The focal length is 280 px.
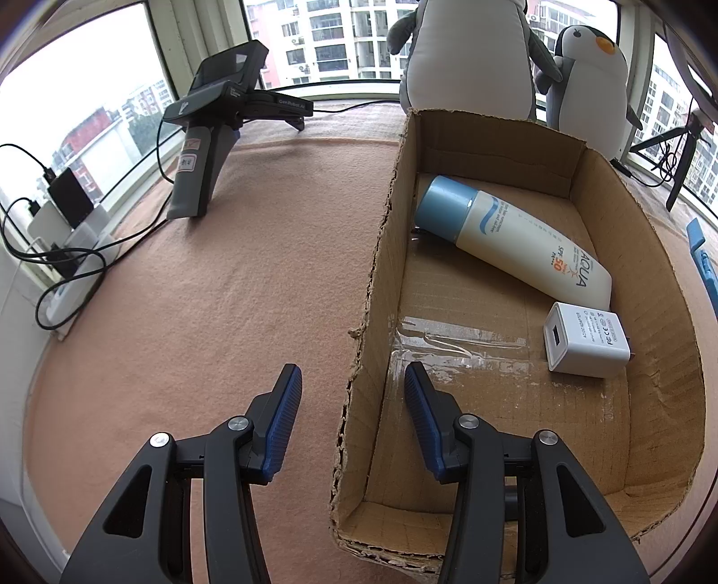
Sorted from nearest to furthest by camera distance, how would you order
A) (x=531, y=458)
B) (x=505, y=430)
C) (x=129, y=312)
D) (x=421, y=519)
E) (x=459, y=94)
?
(x=531, y=458) < (x=421, y=519) < (x=505, y=430) < (x=129, y=312) < (x=459, y=94)

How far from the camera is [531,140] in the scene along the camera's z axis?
0.17 m

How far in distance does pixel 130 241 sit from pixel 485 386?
34.6 centimetres

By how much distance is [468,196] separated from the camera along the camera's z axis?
148mm

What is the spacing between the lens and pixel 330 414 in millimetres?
126

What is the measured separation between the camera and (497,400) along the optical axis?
0.12 m

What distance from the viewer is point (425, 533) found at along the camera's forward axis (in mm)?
71

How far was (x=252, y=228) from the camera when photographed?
0.676 feet

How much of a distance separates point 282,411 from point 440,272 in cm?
12.0

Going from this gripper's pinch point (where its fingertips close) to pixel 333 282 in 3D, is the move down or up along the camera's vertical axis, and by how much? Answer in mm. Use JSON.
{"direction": "up", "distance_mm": 45}

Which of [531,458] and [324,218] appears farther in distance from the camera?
[324,218]

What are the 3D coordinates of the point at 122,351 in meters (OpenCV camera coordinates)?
(-0.180, 0.040, 0.156)

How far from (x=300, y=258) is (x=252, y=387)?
8.9cm

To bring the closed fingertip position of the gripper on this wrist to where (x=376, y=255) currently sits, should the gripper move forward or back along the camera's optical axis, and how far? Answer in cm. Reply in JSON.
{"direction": "back", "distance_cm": 3.5}

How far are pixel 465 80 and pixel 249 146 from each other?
0.900 feet

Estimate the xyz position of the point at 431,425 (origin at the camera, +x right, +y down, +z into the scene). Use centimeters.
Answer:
(2.4, 3.9, 7.9)

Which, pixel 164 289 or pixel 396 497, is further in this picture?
pixel 164 289

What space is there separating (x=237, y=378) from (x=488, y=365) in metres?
0.13

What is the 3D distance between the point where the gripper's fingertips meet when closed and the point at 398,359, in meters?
0.02

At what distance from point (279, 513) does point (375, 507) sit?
0.158 ft

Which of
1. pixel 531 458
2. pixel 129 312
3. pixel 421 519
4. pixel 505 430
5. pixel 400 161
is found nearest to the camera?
pixel 531 458

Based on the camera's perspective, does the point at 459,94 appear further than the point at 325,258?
Yes

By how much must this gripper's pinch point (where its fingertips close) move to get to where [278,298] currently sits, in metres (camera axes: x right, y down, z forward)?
(-0.047, -0.035, 0.036)

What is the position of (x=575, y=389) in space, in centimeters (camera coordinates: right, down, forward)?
(11.8, 4.8, 10.8)

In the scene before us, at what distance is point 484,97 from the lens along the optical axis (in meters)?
0.23

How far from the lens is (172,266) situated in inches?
7.72

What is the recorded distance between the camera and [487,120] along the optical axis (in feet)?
0.55
